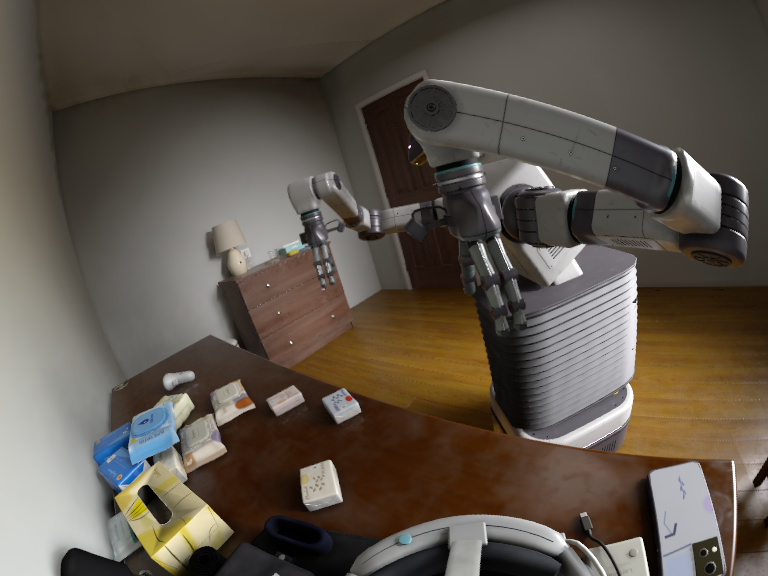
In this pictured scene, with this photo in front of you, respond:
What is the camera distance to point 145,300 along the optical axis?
1.866 m

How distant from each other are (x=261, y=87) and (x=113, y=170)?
5.292ft

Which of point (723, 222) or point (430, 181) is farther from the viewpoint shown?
point (430, 181)

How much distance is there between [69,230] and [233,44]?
183.6 centimetres

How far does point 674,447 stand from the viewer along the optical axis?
0.707 metres

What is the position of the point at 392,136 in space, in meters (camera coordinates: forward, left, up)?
(2.777, -0.081, 1.446)

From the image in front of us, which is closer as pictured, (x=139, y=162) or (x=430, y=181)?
(x=139, y=162)

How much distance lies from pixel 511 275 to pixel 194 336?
2.477 m

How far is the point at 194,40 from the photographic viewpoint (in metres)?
1.448

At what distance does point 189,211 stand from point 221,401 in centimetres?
205.2

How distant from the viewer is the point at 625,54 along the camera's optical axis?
4.117ft

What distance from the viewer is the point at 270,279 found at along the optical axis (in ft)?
7.260

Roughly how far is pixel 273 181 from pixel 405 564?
9.683ft

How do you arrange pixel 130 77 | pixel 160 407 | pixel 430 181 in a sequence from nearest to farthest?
1. pixel 160 407
2. pixel 130 77
3. pixel 430 181

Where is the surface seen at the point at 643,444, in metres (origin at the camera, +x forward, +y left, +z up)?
(0.803, -0.983, -0.593)

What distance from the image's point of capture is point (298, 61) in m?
2.421

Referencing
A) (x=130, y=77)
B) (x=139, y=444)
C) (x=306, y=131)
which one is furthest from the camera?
(x=306, y=131)

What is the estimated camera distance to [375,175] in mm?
3076

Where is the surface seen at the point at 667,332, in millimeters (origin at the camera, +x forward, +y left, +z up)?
(1287, -1633, -256)

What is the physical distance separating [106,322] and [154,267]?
0.562 m

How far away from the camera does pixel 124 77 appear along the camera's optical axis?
1386 millimetres

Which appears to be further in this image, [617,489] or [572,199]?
[572,199]

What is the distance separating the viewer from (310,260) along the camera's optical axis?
97.42 inches
